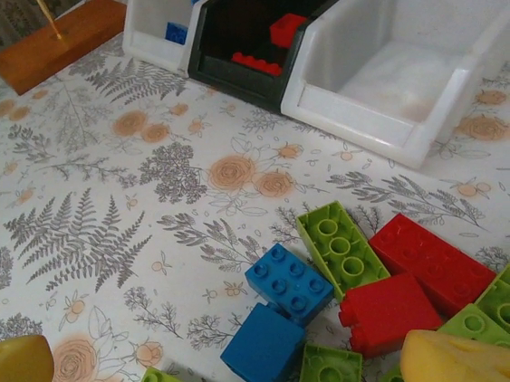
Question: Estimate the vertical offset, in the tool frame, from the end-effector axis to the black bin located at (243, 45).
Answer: 7.9 centimetres up

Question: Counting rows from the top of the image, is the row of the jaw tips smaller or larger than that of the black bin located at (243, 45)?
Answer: larger

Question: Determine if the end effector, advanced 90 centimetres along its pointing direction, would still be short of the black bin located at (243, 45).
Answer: no

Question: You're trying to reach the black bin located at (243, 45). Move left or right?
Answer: right

